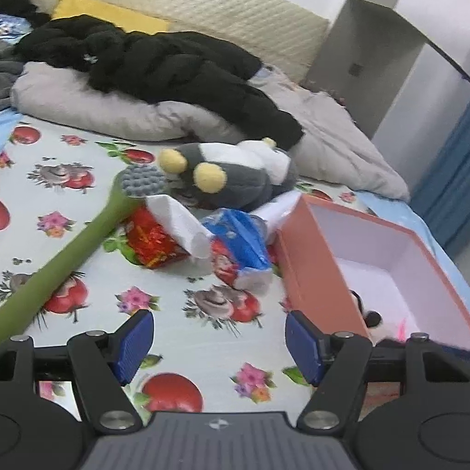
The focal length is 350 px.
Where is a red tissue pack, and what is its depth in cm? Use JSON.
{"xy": [157, 236], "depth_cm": 48.6}
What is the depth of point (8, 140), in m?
0.55
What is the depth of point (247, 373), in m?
0.41
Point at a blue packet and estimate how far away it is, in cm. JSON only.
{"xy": [244, 245], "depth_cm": 54.3}
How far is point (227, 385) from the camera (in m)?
0.39
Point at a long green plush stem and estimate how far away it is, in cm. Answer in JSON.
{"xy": [60, 271], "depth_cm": 39.9}
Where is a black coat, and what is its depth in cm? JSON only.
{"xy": [166, 63], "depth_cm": 79.7}
